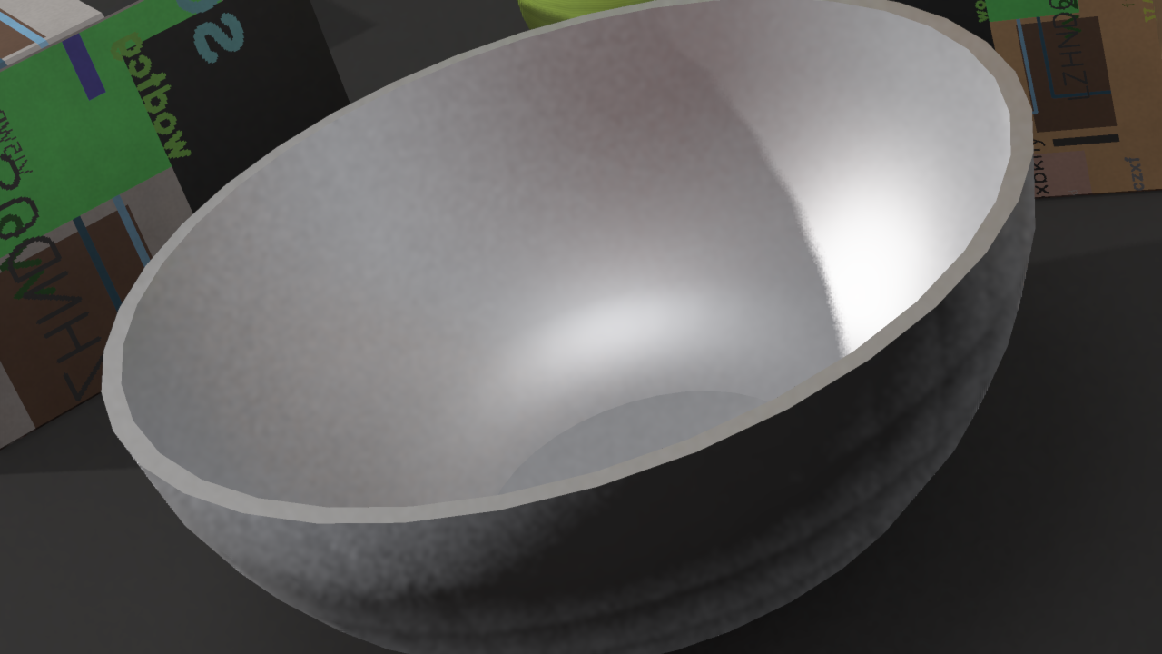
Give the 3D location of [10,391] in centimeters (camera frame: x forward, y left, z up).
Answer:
(39.8, 11.1, -1.3)

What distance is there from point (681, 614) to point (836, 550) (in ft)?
0.073

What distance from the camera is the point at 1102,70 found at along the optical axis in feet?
1.142

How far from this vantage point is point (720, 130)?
1.146 feet

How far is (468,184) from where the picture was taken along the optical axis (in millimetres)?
356

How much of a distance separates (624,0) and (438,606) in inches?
6.85

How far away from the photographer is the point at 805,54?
33.6 cm

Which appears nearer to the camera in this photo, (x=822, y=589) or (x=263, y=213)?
(x=822, y=589)

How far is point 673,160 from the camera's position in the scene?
354 mm

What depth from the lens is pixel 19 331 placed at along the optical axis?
0.395 m

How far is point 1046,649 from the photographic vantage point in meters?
0.273

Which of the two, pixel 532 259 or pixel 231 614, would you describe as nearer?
pixel 231 614

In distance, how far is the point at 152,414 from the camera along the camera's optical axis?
0.971 ft

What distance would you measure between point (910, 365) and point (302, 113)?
19.8 cm

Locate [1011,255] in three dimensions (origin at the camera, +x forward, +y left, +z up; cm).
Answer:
(26.2, -5.5, 0.9)

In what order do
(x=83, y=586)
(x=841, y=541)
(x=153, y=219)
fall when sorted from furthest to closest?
(x=153, y=219)
(x=83, y=586)
(x=841, y=541)
